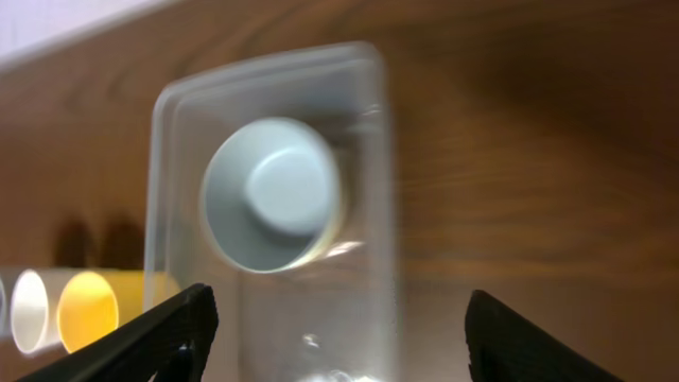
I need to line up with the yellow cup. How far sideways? Should be 8.8 inches to the left.
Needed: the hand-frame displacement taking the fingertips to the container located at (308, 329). Shift 1.1 inches to the left, 6.9 inches down and 6.4 inches forward.
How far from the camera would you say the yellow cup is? About 12.8 inches from the camera.
